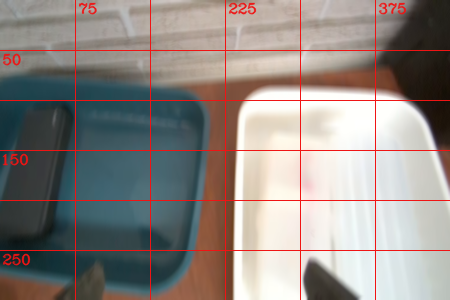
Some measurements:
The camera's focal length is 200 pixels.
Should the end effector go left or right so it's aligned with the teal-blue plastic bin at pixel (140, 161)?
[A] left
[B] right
[A] left
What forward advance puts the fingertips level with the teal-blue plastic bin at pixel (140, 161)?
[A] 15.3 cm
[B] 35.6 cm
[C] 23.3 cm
[C] 23.3 cm
